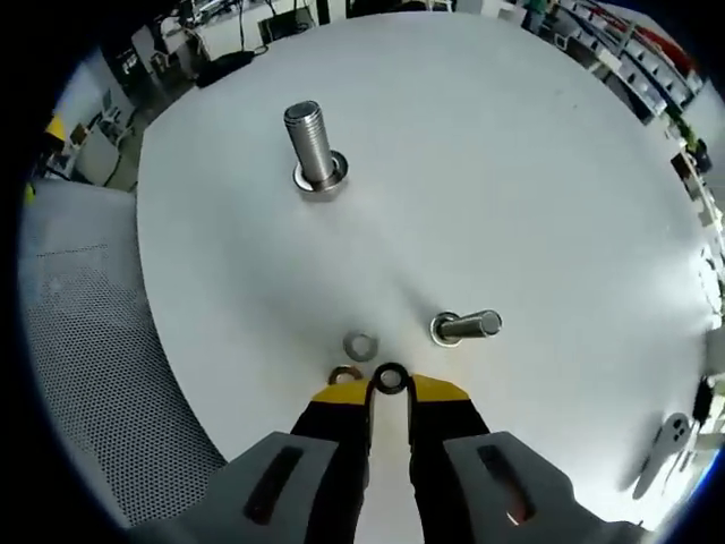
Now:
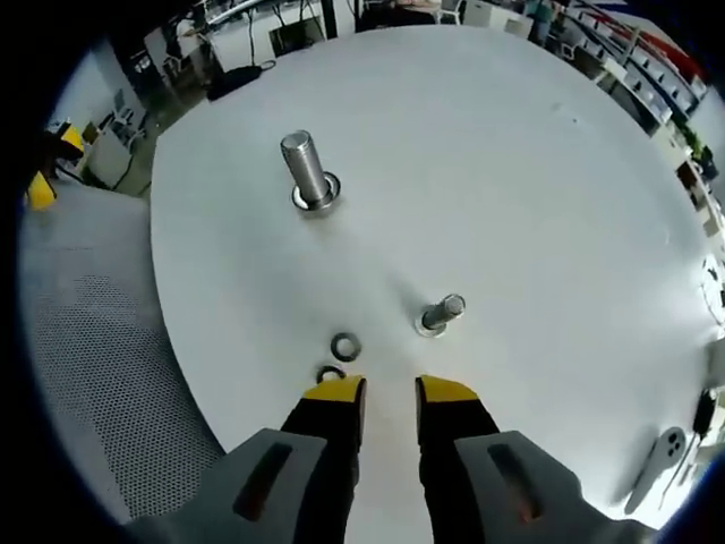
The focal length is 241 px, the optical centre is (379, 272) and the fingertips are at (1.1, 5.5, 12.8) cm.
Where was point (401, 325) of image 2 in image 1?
[415, 330]
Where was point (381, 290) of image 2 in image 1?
[390, 287]
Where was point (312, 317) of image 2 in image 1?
[318, 315]
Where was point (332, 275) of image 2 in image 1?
[340, 266]
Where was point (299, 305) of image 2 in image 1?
[304, 300]
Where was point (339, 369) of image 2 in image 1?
[354, 370]
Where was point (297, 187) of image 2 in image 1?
[299, 166]
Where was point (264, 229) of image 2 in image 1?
[262, 215]
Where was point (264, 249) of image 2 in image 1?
[263, 238]
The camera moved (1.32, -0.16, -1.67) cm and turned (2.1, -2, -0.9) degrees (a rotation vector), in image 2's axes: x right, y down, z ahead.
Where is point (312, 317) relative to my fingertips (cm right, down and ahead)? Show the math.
In image 1: (318, 315)
Lens distortion: too large to triangulate
Estimated depth ≈ 15.0 cm
Right of the camera ≈ -4.4 cm
Down from the camera ≈ 2.9 cm
From the fingertips = (right, down, depth) − fingertips = (-4.4, 2.9, 15.0) − (1.1, 5.5, 12.8) = (-5.5, -2.6, 2.2) cm
Would the fingertips close on that exact spot? no
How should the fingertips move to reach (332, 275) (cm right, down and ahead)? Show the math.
In image 1: (340, 266)
Lens distortion: small
Corrected for the turn = (340, 266) rotated by (-2.1, 2, 0.9) degrees = (349, 274)
Parallax in x = 349 − 332 = 17 px
Pixels from centre = 349 − 379 = -30 px
Depth = (focal length × move right − pixels from centre × move ahead) ÷ parallax = (241 × 1.32 − (-30) × (-1.67)) ÷ 17 = (318.12 − 50.1) ÷ 17 = 268.02 ÷ 17 = 15.8 cm
Right of the camera = (x − centre x) × depth ÷ focal length = (332 − 379) × 15.8 ÷ 241 = -3.1 cm
Down from the camera = (y − centre y) × depth ÷ focal length = (275 − 272) × 15.8 ÷ 241 = 0.2 cm
From the fingertips = (right, down, depth) − fingertips = (-3.1, 0.2, 15.8) − (1.1, 5.5, 12.8) = (-4.2, -5.3, 3.0) cm
Would the fingertips close on that exact spot? no
